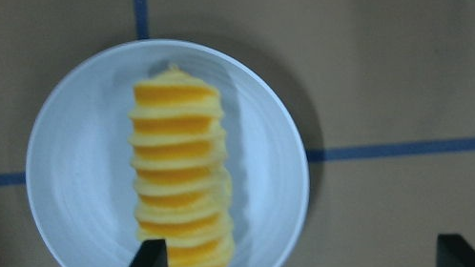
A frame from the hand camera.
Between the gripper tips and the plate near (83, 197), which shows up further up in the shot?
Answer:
The plate near (83, 197) is further up in the shot.
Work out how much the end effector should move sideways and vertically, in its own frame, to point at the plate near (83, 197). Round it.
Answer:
It's 15cm to the left and 5cm down.
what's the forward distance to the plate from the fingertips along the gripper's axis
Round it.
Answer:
Looks like 17cm.
